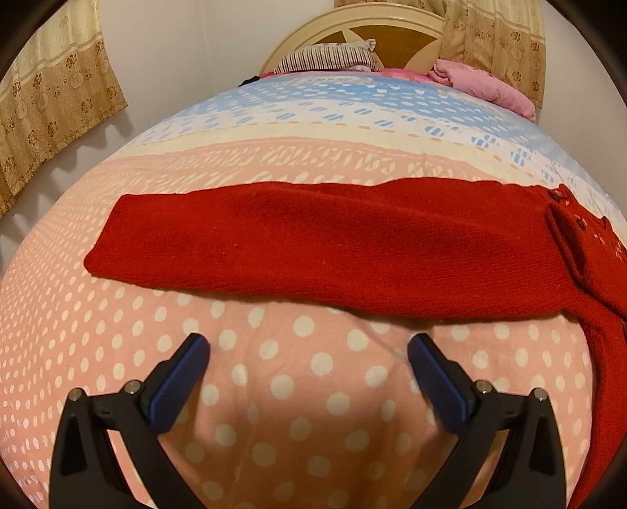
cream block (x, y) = not in frame
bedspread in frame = yes
